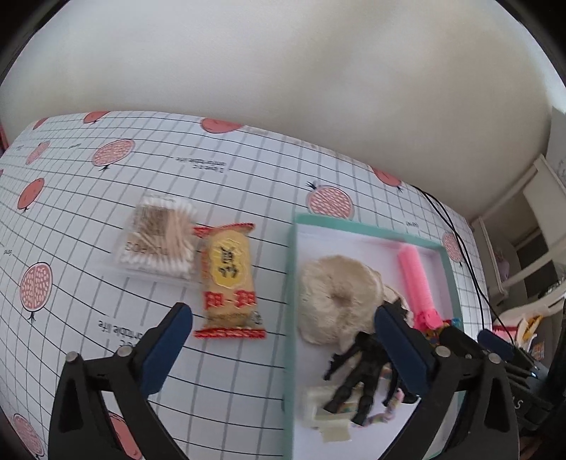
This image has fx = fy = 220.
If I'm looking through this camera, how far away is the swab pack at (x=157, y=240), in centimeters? About 15.7 centimeters
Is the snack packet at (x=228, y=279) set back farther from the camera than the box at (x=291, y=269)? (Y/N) N
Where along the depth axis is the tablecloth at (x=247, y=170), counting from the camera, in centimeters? About 25.9 centimeters
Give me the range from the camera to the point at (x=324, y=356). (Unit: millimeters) About 169 millimeters
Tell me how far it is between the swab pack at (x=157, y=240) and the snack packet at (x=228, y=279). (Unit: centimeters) About 6.8 centimeters
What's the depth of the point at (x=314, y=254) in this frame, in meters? About 0.215 meters
